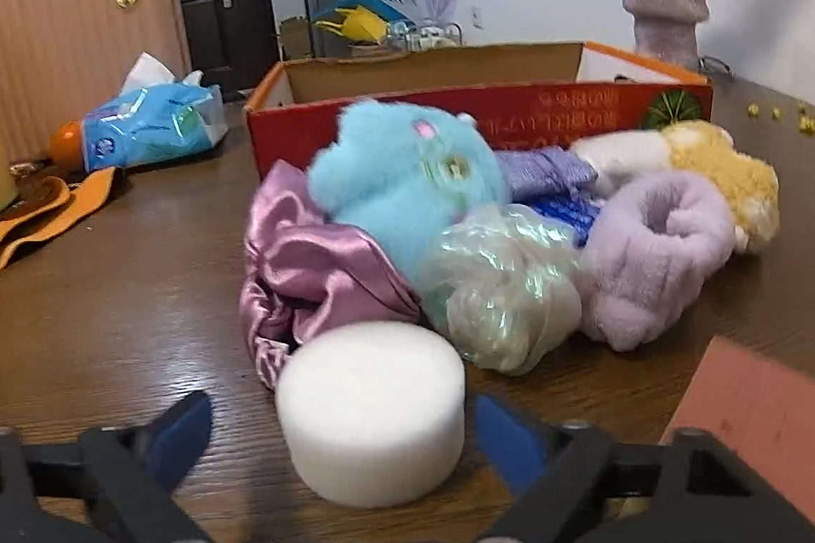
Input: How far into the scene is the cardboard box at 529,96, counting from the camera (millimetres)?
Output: 310 millimetres from the camera.
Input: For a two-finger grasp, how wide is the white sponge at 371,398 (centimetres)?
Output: About 5.6 centimetres across.
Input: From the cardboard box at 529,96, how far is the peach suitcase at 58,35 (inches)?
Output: About 20.1 inches, straight-line.
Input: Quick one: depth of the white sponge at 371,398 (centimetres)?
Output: It's about 15.3 centimetres away.
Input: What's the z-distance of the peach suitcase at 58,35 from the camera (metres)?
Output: Estimated at 0.504 metres.
